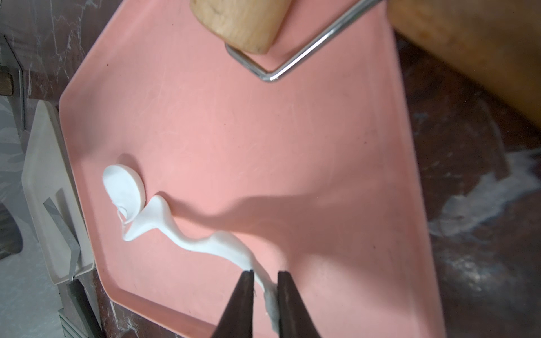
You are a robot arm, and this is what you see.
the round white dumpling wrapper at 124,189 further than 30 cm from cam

no

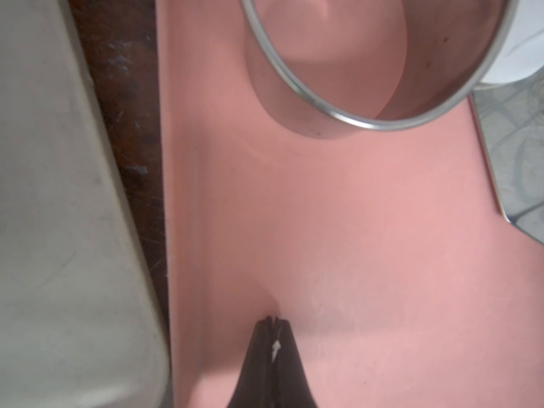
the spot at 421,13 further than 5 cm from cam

yes

